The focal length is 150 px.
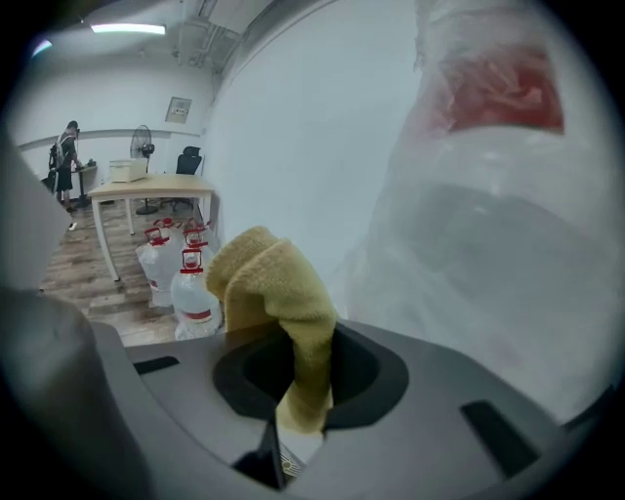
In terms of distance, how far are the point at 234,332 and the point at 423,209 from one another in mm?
284

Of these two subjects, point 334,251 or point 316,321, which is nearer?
point 316,321

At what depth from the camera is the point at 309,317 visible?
0.266 ft

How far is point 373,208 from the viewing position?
0.273 metres

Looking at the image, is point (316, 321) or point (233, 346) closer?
point (233, 346)

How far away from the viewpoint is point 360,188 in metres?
0.288

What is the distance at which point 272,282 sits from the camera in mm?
78

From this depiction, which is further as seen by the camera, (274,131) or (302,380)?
(274,131)

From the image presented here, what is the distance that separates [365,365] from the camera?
2.38 inches

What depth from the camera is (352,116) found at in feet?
0.917

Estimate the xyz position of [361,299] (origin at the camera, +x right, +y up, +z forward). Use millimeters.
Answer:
(99, -108, 292)

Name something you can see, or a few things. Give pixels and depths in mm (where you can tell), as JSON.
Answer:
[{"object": "person", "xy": [67, 147]}, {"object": "cloth", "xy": [278, 294], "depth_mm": 79}, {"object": "plastic-wrapped bottle", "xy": [488, 196]}]

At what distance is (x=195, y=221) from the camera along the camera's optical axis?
37.31 inches

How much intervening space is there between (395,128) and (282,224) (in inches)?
16.06

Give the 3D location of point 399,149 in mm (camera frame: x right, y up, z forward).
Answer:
(160, 182, 226)

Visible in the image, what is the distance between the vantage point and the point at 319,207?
0.369 meters

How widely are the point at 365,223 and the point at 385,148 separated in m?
0.155

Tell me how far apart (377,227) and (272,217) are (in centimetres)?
38.9
